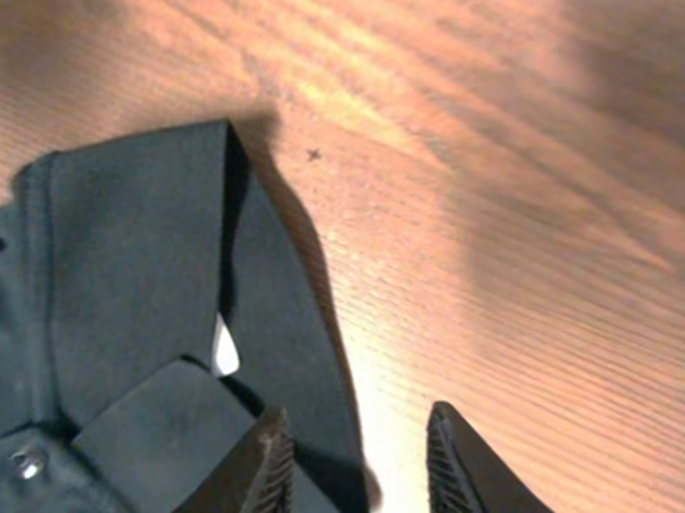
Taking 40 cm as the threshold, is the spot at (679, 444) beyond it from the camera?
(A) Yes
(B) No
B
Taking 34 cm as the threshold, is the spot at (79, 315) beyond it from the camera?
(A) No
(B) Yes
A
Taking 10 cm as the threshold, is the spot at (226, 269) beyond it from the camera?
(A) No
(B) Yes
B
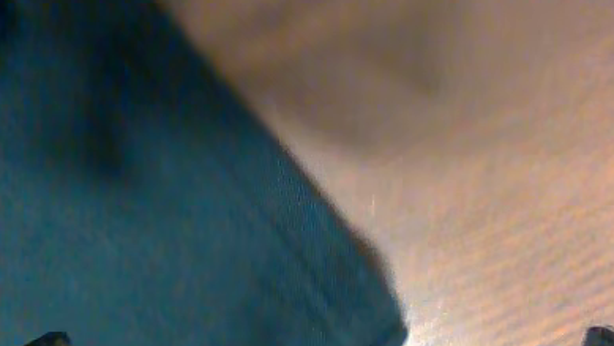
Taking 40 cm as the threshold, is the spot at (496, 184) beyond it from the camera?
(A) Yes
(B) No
B
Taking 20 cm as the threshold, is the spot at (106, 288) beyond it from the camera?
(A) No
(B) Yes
A
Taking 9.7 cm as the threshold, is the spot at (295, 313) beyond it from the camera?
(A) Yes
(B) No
A
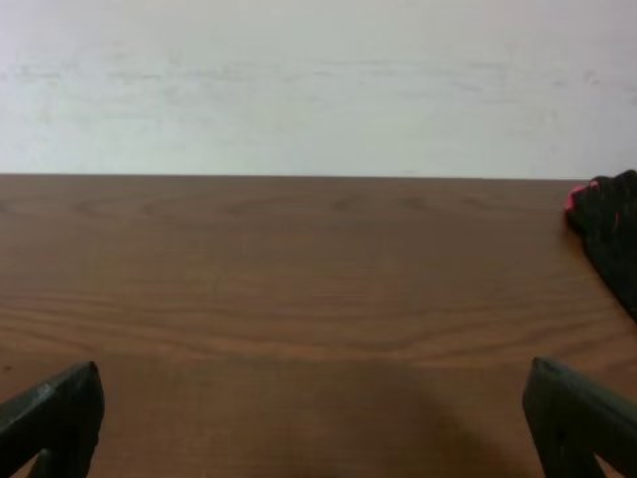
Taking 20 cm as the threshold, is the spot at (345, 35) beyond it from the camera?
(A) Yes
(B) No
A
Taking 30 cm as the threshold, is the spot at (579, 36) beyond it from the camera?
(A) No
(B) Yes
B
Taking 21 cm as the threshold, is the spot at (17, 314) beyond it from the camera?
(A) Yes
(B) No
A
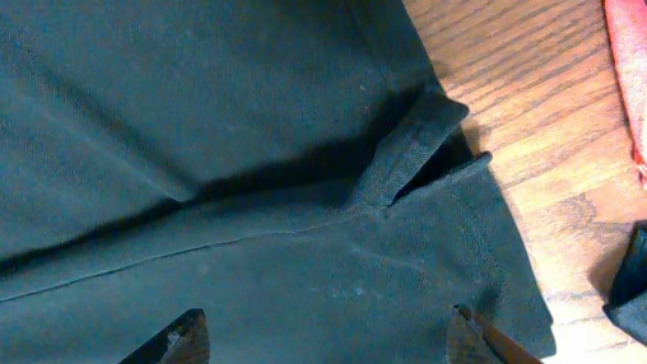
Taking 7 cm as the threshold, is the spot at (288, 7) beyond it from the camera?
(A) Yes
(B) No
A
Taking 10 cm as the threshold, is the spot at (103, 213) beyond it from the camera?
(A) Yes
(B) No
A
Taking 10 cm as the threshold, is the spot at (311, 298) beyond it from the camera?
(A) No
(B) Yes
B
